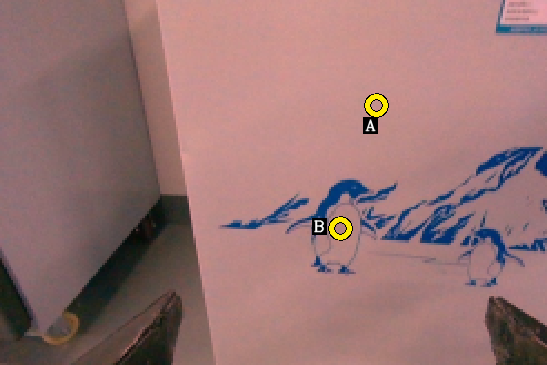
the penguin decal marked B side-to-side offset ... Right 0.039 meters
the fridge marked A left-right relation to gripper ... Right
